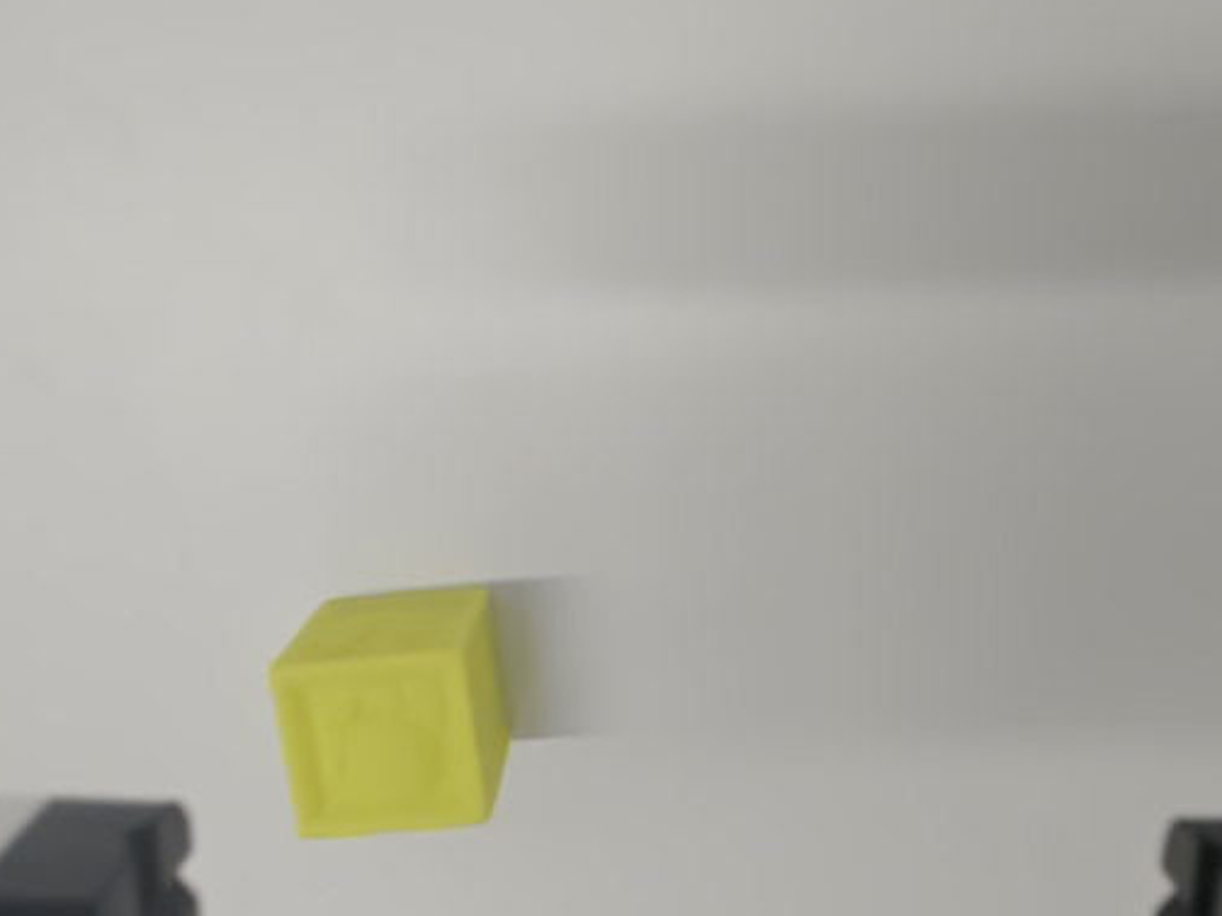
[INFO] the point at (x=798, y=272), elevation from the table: 0.000 metres
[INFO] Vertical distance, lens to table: 0.369 metres
